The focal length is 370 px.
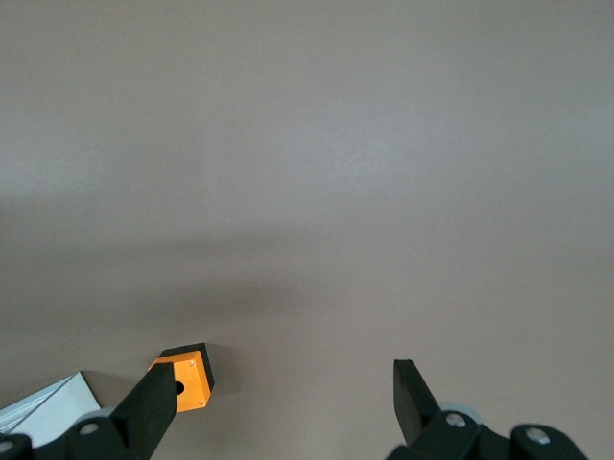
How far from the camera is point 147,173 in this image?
57.3 centimetres

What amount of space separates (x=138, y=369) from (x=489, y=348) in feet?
1.93

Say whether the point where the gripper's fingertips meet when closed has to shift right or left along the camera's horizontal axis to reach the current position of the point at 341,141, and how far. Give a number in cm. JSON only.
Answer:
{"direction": "right", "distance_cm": 6.0}

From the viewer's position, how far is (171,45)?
1.802 feet

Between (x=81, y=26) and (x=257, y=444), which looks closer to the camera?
(x=81, y=26)

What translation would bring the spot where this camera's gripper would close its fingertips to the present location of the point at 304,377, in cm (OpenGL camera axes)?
(0.3, -18.5, -45.9)

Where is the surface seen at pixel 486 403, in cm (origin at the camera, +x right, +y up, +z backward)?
(30.7, -29.9, -63.7)

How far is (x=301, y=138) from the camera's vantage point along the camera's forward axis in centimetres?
57.2

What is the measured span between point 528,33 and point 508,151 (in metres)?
0.18

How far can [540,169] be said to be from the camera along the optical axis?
23.11 inches

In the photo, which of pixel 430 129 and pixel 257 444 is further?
pixel 257 444

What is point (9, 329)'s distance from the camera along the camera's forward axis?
59.7 centimetres

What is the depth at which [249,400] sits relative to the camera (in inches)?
24.62

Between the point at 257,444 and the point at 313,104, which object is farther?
the point at 257,444

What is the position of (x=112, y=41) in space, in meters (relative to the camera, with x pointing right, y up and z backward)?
(-0.292, 0.283, -0.547)

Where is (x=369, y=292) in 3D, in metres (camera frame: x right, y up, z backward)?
(0.098, -0.100, -0.606)

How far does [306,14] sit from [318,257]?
368mm

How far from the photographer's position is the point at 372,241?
59.6 cm

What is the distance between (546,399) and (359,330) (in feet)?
1.16

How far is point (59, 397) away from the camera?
53.9 centimetres

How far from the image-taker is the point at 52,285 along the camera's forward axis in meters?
0.59

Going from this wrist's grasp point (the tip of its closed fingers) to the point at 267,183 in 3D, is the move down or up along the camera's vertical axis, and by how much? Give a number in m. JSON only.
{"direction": "up", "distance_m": 0.135}

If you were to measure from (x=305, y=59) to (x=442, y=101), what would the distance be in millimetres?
220

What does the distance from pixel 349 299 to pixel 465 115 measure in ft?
1.12

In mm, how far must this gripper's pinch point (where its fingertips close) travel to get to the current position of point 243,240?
438
